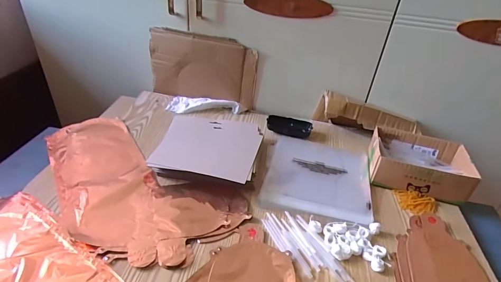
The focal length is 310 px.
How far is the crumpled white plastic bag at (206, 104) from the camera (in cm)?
81.4
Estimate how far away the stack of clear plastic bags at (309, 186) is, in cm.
63.6
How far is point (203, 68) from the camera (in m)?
0.79
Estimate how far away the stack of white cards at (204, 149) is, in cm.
63.8
